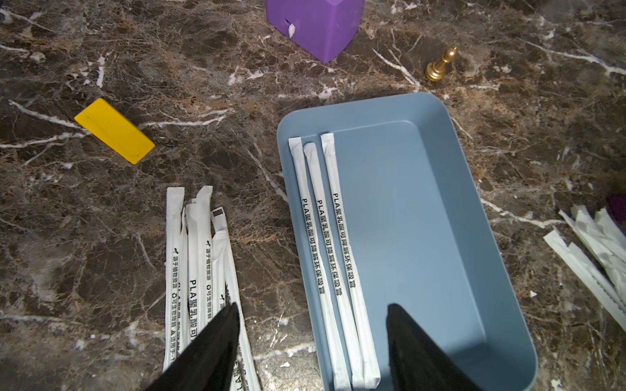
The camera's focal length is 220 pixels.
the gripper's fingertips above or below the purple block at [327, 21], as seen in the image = below
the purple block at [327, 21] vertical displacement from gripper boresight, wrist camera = up by 13.4 centimeters
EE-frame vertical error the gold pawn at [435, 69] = up by 9.0 centimeters
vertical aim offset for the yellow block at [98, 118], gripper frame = up by 5.1 centimeters
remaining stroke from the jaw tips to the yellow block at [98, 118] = 15.1 centimeters
